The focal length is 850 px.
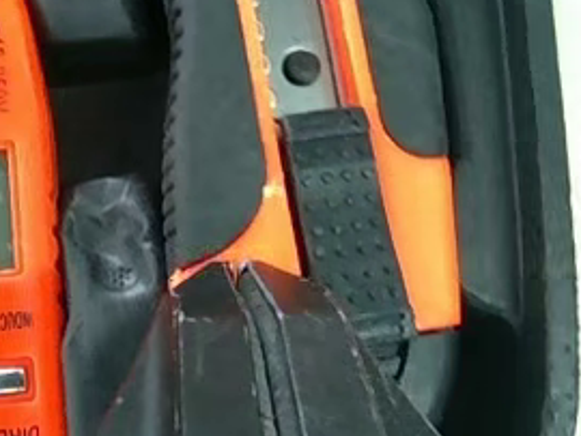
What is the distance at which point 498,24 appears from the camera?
12.6cm

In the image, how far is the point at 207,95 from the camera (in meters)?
0.112

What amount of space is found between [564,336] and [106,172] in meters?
0.068

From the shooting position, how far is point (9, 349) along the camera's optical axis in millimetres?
110

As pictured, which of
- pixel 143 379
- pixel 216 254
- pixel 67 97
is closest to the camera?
pixel 143 379

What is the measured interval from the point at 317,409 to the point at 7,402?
5.8 centimetres

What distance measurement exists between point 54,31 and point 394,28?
0.048 m

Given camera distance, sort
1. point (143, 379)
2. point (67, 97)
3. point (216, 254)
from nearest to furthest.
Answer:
point (143, 379)
point (216, 254)
point (67, 97)

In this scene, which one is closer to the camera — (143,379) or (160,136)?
(143,379)

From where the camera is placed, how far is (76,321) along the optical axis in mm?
112

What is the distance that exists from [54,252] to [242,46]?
1.48 inches

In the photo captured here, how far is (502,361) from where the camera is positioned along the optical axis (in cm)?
11.9

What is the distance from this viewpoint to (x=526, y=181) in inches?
4.72

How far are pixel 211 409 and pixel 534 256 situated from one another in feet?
0.210

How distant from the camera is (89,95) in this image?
0.131 metres

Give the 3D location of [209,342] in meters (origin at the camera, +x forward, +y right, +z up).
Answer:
(0.073, -0.007, -0.011)

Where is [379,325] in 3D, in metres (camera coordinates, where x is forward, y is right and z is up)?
(0.107, 0.011, -0.013)

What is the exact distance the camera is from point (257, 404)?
0.222 feet

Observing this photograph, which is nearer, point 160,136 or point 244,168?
point 244,168

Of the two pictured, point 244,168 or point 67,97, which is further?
point 67,97

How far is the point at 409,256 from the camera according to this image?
0.368 ft

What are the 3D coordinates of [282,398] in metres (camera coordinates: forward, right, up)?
(0.069, -0.001, -0.015)
